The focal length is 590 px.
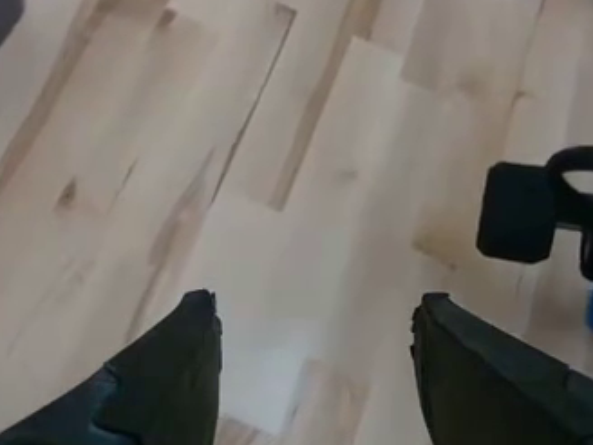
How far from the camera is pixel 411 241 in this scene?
0.39 m

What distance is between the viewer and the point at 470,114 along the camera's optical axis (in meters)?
0.44

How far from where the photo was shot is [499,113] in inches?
17.49

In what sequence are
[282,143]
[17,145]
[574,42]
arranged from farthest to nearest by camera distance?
[574,42]
[282,143]
[17,145]

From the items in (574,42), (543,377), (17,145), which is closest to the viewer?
(543,377)

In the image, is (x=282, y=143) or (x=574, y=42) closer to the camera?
(x=282, y=143)

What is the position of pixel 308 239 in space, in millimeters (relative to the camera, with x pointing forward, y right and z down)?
(379, 7, 11)

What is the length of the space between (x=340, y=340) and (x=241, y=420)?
0.251ft

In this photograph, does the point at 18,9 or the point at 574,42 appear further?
the point at 574,42

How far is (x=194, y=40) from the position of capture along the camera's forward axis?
1.339 ft

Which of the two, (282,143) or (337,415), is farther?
(282,143)

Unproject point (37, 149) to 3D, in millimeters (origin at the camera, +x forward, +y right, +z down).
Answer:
(358, -163, -46)

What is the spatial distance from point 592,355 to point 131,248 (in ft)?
1.01

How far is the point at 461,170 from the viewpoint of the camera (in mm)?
421

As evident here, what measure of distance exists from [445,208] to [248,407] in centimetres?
18.8

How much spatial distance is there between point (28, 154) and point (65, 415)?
1.095ft

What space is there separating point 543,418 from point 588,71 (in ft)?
1.58

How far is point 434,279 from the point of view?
389 mm

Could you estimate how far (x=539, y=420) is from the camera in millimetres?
67

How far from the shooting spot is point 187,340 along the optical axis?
3.24 inches

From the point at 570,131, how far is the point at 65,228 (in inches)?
14.56

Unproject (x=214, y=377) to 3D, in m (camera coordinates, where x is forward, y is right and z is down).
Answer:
(0.094, -0.013, 0.025)

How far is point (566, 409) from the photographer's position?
0.07 metres
